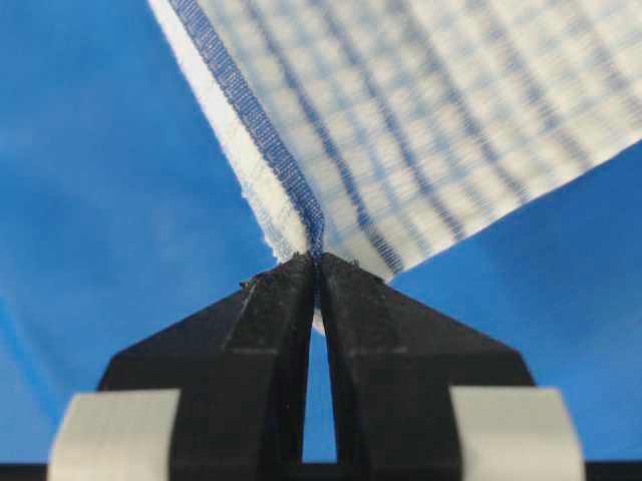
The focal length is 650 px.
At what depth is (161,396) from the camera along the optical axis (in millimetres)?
78

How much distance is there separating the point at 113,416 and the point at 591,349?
207mm

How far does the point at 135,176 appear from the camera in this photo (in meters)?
0.27

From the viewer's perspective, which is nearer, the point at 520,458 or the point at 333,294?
the point at 520,458

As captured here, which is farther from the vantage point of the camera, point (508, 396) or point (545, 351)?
point (545, 351)

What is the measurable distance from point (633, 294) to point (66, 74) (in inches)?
9.41

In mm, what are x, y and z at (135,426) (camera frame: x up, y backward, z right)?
(-20, -74, -20)

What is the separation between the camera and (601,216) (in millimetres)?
239

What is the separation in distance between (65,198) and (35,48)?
6.5cm

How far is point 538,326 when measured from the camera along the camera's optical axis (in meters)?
0.24

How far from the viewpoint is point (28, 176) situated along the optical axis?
0.27 m

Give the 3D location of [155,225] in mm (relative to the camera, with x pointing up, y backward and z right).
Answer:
(10, -264, -65)

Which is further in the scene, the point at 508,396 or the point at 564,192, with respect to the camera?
the point at 564,192

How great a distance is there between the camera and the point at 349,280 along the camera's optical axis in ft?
0.42

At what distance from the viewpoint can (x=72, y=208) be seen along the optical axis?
0.880ft

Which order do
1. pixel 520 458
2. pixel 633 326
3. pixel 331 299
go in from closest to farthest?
pixel 520 458
pixel 331 299
pixel 633 326

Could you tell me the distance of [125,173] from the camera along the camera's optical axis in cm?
26.7

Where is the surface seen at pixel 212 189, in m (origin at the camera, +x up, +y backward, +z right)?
(0.024, -0.261, -0.042)

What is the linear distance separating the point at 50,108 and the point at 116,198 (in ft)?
0.16

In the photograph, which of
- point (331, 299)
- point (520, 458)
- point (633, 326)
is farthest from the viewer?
point (633, 326)

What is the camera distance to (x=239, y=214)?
25.8 centimetres

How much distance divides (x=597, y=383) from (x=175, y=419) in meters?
0.20
